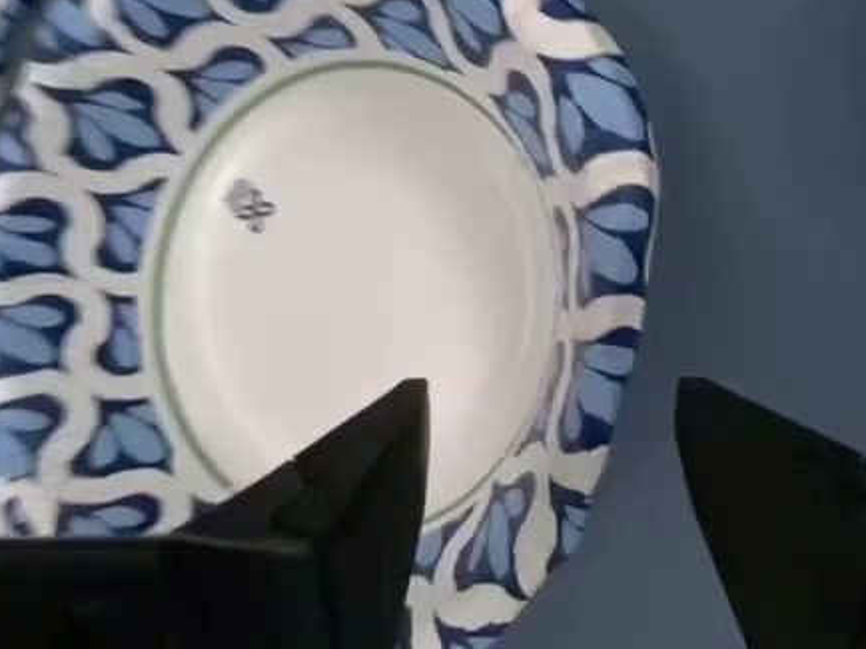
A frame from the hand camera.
Work out how much the end effector should move sideways and vertically to point at the dish at (376,240). No need to be exact.
Left by 4 cm and up by 1 cm
How far is the dish at (376,240) beyond where the jaws currently end, along the gripper axis? No need to be exact.
8 cm
